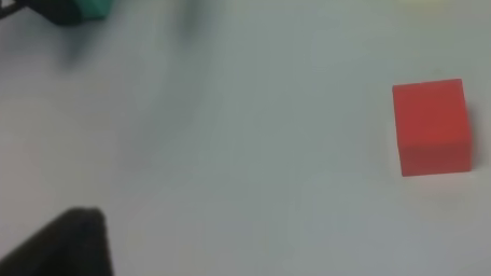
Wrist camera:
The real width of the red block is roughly 4 cm.
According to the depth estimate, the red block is 37 cm from the camera.
